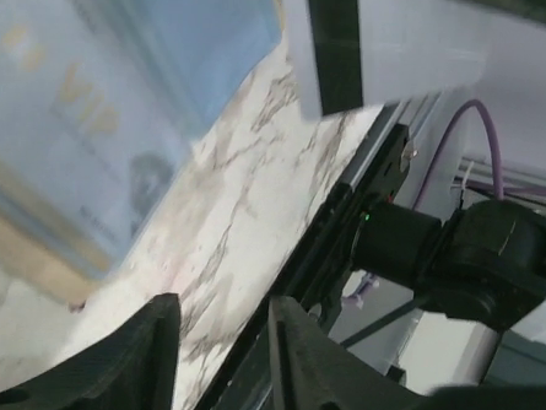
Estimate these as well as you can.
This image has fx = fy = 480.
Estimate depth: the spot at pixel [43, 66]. approximately 133 millimeters
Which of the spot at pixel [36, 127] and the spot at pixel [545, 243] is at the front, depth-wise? the spot at pixel [36, 127]
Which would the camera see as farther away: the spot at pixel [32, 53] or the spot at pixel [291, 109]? the spot at pixel [291, 109]
